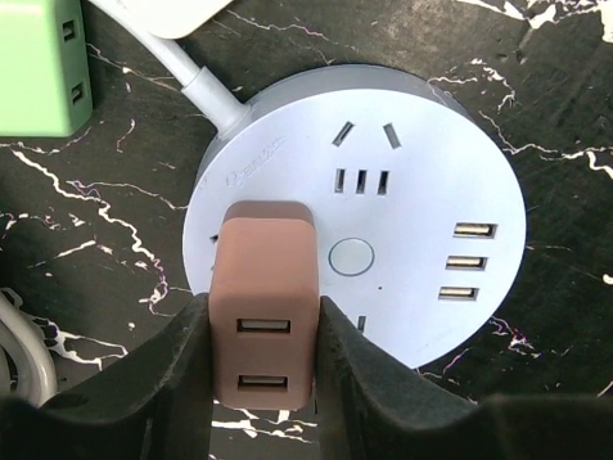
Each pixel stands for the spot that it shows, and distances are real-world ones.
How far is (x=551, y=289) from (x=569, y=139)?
0.207 feet

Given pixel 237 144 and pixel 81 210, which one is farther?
pixel 81 210

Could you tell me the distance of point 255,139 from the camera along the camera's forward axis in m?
0.140

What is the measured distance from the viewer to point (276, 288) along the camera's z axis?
0.117m

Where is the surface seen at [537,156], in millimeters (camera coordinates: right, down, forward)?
(79, -25, 178)

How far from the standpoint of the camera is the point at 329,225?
0.155m

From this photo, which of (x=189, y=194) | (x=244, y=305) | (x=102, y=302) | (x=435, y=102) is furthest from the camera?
(x=102, y=302)

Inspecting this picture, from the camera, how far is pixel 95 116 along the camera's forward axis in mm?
164

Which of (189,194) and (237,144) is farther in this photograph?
(189,194)

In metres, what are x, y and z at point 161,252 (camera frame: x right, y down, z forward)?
(-0.056, 0.009, 0.191)

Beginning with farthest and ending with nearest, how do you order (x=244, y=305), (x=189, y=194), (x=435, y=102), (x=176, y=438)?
(x=189, y=194) > (x=435, y=102) > (x=244, y=305) > (x=176, y=438)

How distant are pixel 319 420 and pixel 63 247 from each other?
0.135 metres

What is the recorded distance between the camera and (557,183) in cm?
18.3

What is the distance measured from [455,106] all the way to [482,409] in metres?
0.131

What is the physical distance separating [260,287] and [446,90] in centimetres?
9.4

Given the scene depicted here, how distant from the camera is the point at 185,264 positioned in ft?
0.521

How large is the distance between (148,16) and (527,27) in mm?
111

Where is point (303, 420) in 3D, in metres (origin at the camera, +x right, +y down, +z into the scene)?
(-0.001, 0.091, 0.240)

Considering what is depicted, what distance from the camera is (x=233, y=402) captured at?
0.417ft

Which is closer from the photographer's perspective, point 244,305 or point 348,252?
point 244,305

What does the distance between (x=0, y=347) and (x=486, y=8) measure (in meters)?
0.206

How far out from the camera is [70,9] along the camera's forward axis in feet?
0.448

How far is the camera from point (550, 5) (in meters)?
0.154
